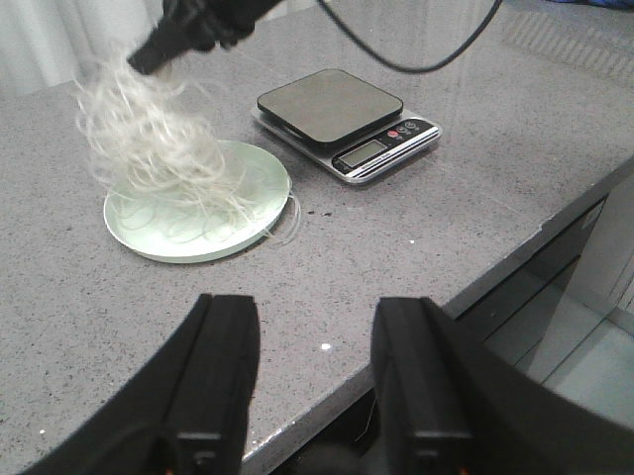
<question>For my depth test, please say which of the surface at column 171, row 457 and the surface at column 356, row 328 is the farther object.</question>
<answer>the surface at column 356, row 328</answer>
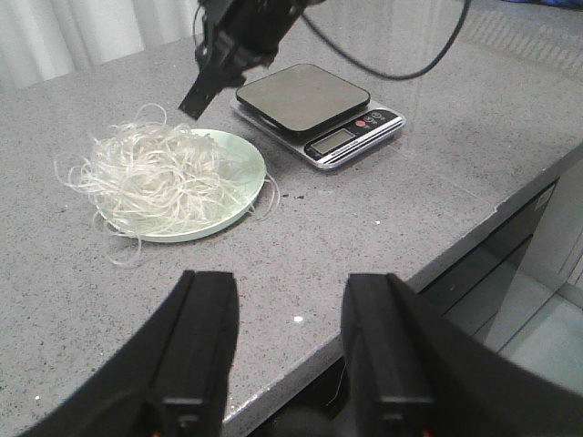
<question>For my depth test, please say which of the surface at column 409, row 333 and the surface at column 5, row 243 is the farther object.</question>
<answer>the surface at column 5, row 243</answer>
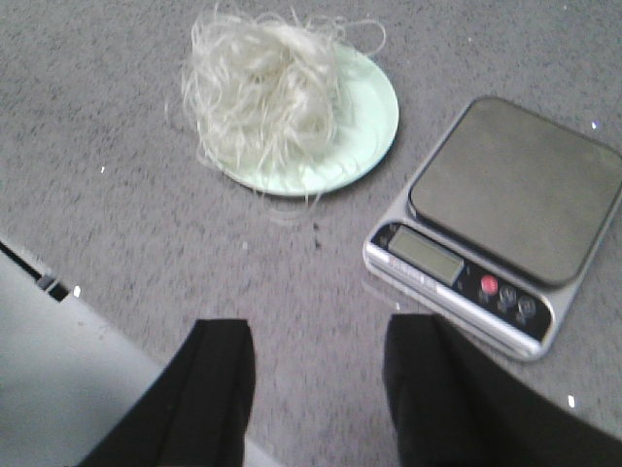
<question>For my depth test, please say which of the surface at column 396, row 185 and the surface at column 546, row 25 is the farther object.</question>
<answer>the surface at column 546, row 25</answer>
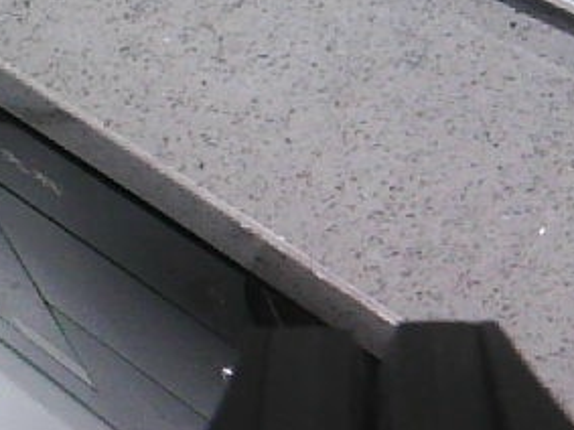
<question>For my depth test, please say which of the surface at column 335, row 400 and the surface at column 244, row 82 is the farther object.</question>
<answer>the surface at column 244, row 82</answer>
